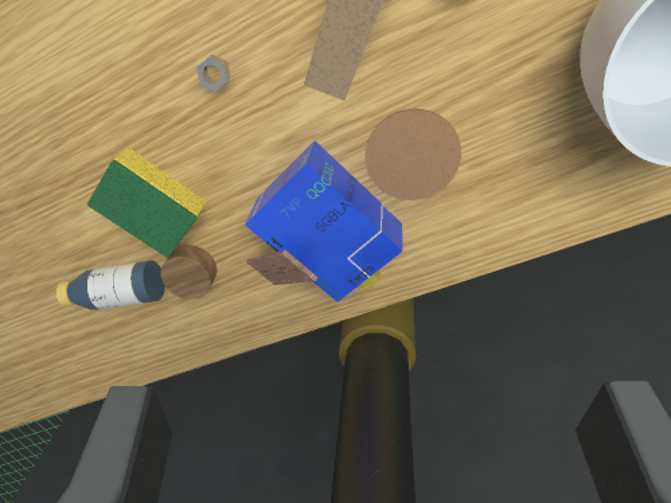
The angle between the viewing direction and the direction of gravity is 32°.
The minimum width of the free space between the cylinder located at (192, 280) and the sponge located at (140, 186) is 0.8 cm.
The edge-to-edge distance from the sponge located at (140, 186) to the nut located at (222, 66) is 10.6 cm.
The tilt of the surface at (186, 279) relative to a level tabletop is 0°.
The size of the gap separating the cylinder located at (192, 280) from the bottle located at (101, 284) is 1.1 cm.
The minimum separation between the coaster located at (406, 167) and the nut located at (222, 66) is 13.9 cm.
